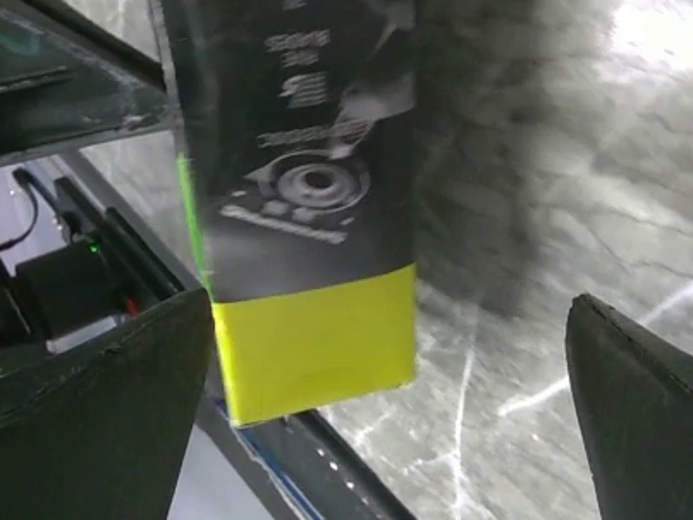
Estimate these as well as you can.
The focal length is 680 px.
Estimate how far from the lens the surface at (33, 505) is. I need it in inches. Roughly 3.4 in
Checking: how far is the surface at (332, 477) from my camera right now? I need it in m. Roughly 0.371 m
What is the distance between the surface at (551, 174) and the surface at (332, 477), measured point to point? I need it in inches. Roughly 9.7 in
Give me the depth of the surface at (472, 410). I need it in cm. Roughly 24.9 cm
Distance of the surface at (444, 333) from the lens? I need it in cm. Roughly 24.4 cm
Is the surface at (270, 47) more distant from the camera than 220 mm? No
